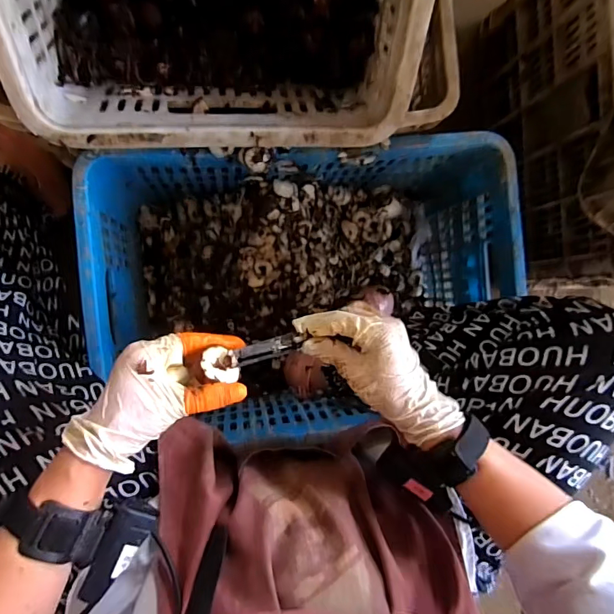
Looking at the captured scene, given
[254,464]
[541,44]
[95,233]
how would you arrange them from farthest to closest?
[541,44] > [95,233] > [254,464]

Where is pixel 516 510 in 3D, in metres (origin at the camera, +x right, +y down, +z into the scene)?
(0.158, 0.154, 0.331)

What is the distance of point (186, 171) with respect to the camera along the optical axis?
1.734 ft

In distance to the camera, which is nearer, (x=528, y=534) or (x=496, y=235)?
(x=528, y=534)

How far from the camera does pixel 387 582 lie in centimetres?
34.8

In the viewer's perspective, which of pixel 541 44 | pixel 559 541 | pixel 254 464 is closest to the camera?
pixel 559 541

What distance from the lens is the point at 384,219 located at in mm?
720

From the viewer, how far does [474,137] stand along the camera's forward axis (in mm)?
533

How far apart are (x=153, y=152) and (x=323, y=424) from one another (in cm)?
36.3

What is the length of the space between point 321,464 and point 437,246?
1.431 ft

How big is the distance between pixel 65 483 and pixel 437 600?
12.17 inches

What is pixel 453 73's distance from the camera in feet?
1.656

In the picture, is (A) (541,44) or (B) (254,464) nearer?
(B) (254,464)

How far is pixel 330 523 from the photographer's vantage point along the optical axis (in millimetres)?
377

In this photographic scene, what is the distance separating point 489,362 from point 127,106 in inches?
17.39

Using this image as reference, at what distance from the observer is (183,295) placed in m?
0.676

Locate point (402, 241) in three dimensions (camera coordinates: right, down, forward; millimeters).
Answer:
(165, -113, 759)

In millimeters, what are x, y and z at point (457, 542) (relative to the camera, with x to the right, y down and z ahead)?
(142, 223, 414)

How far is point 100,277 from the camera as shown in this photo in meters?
0.481

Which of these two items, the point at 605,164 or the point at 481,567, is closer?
the point at 481,567

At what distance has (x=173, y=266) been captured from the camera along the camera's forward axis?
2.190 feet

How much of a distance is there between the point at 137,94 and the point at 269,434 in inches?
15.50

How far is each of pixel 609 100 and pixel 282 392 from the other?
592 mm
